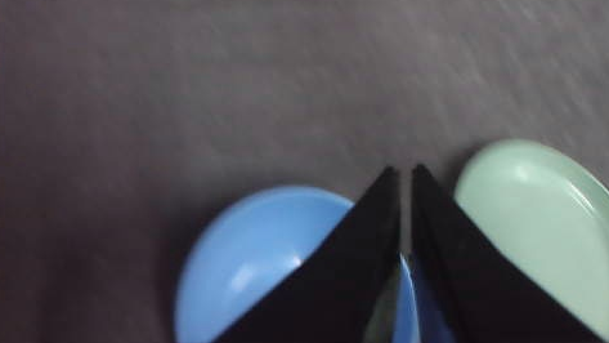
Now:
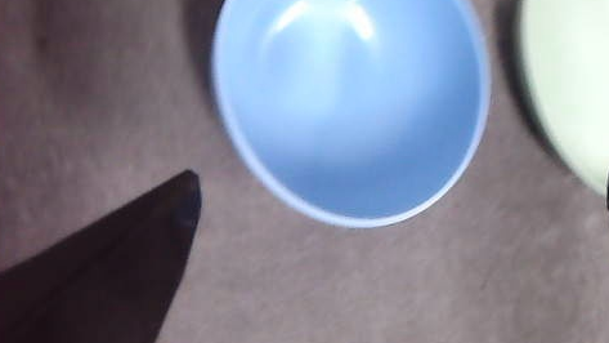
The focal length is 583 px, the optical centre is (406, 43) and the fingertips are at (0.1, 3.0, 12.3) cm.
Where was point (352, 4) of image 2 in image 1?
[296, 259]
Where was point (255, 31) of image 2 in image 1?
[213, 297]
